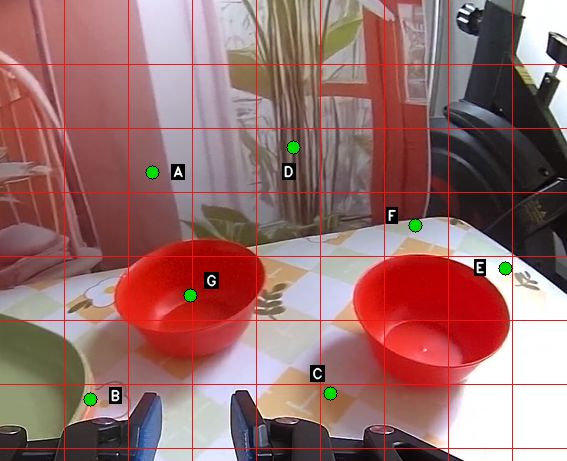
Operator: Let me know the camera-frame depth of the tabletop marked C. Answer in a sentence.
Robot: I'd estimate 29.5 cm.
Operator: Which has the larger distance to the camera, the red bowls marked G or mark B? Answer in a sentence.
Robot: The red bowls marked G is deeper.
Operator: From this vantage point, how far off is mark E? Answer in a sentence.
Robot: I'd estimate 42.3 cm.
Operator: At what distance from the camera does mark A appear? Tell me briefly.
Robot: Maybe 53.6 cm.
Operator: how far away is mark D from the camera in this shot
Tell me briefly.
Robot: About 59.4 cm from the camera.
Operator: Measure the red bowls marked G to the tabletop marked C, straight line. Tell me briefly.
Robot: About 16.0 cm apart.
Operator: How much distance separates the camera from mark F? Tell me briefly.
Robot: Roughly 50.0 cm.
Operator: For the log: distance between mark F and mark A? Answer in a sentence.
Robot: I'd say 33.1 cm.
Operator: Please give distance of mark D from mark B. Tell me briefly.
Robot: Close to 43.6 cm.
